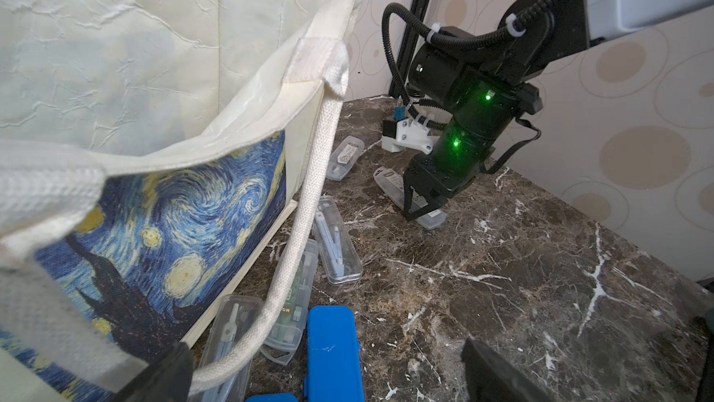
on the wrist cam picture how far up or down is the blue case at (333,381) from where the fingers aim
Report lengths in centimeters. Number only. Count up as positive.

-16.1

Is the canvas bag at (35,199) within a radius of 20 cm around the gripper fingertips? (Y/N)

Y

What forward advance puts the fingertips level with the blue case at (333,381)? Report lengths in centimeters. Number only.

9.1

